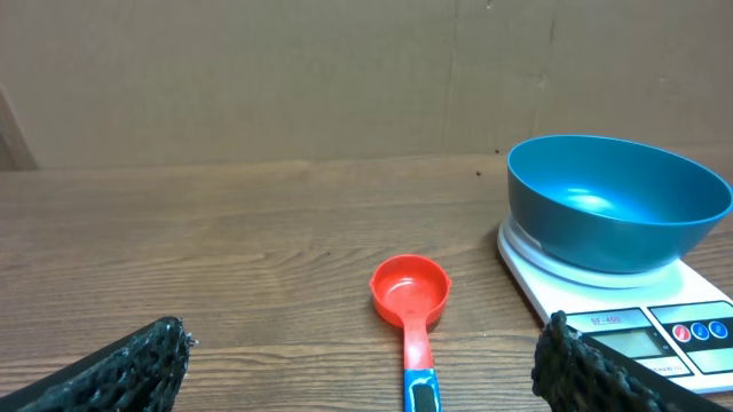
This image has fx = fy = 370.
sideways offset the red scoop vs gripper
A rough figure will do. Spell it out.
Right: thirty-eight millimetres.
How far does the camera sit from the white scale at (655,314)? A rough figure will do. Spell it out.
Two hundred eighty-five millimetres.
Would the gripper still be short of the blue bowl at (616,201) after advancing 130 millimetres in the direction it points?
Yes.
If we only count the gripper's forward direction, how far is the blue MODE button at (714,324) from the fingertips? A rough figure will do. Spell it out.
One hundred forty-one millimetres.
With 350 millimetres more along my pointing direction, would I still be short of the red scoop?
No.
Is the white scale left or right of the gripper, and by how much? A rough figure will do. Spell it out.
Right: two hundred twenty-three millimetres.
